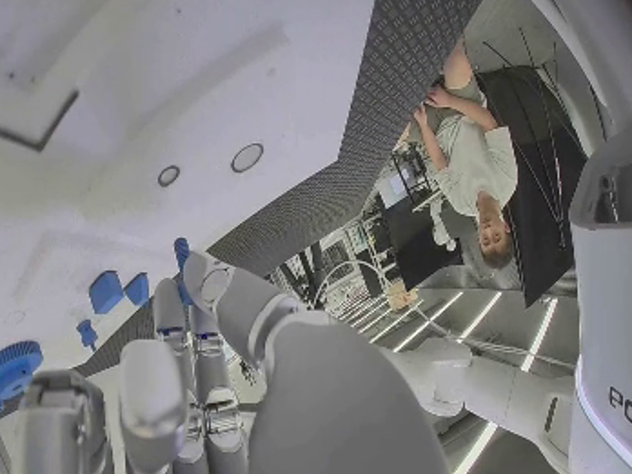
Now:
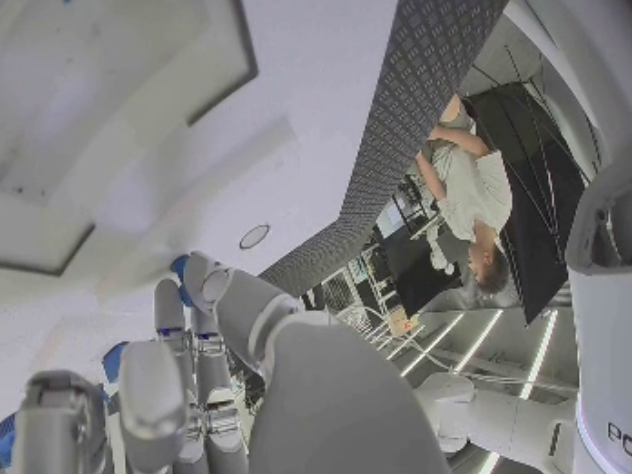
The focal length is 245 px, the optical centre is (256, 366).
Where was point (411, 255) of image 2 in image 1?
[413, 227]
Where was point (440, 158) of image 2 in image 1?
[446, 128]
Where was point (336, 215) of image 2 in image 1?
[335, 156]
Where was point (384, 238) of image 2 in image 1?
[386, 209]
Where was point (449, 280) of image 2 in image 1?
[450, 256]
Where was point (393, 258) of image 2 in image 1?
[394, 230]
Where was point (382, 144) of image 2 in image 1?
[382, 80]
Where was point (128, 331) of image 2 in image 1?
[114, 257]
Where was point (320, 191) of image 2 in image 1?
[317, 121]
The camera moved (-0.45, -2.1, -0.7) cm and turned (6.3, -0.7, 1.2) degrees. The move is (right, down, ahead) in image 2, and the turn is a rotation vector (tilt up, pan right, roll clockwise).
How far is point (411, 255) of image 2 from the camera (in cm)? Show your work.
In image 1: (413, 227)
Lens distortion: too large to triangulate
Estimated depth: about 240.8 cm
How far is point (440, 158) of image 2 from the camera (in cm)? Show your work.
In image 1: (446, 128)
Lens distortion: too large to triangulate
Estimated depth: about 78.3 cm
